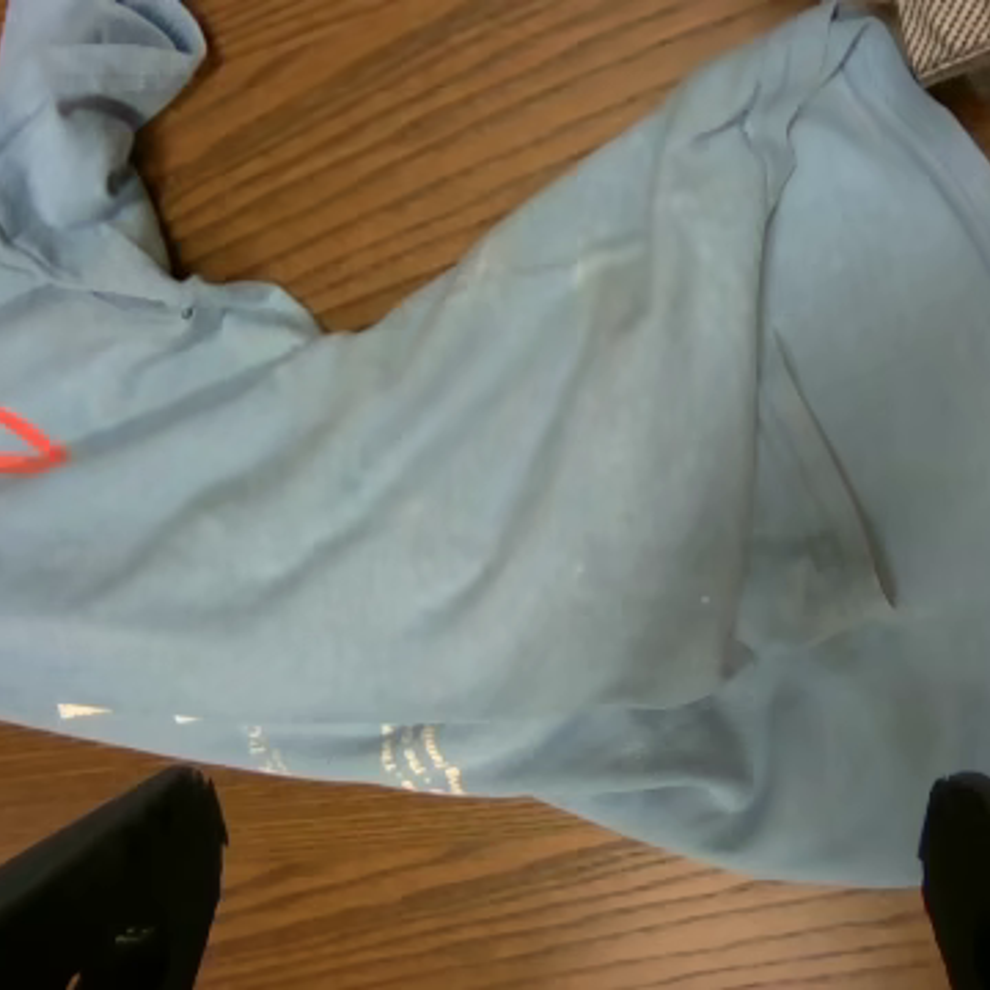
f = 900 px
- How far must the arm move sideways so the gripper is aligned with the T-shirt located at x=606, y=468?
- 1.1 cm right
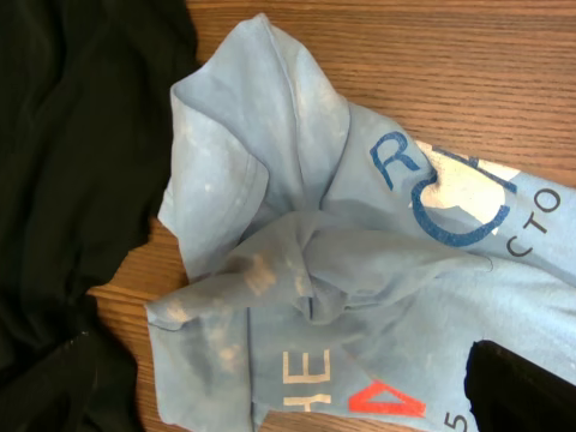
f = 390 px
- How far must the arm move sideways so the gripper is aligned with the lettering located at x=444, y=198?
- 10.1 cm right
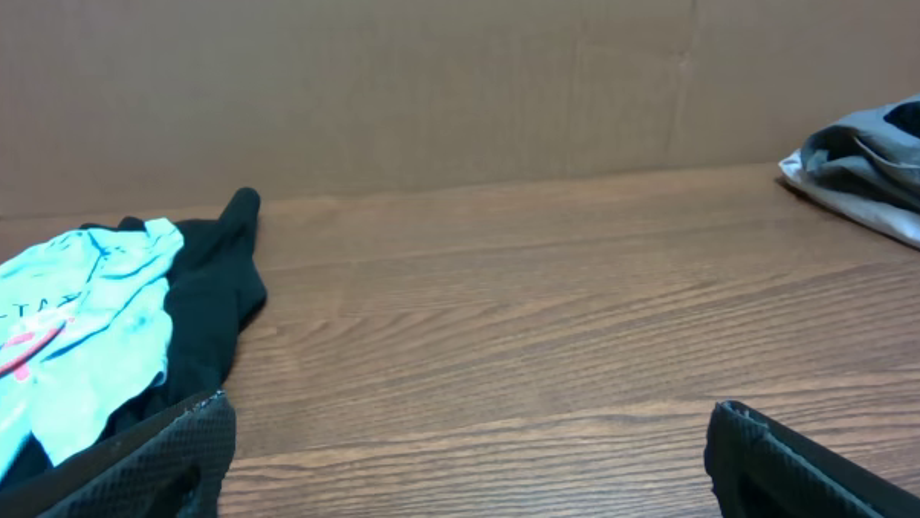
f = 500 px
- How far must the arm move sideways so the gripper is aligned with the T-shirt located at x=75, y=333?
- 28.4 cm left
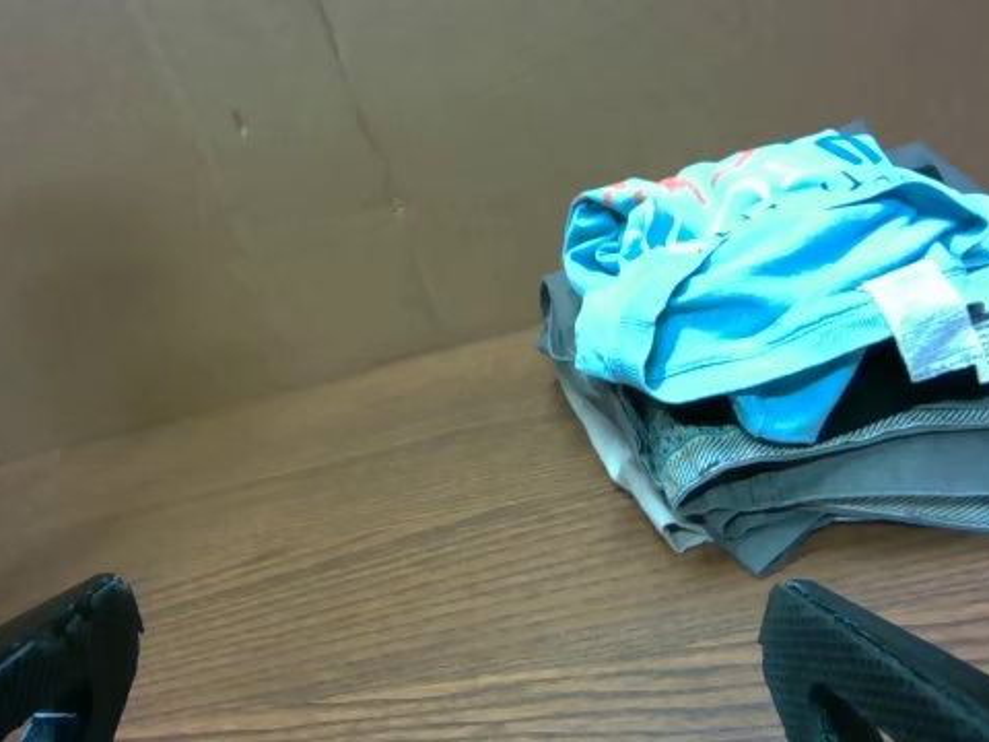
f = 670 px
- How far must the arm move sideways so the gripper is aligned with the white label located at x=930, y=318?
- 18.8 cm right
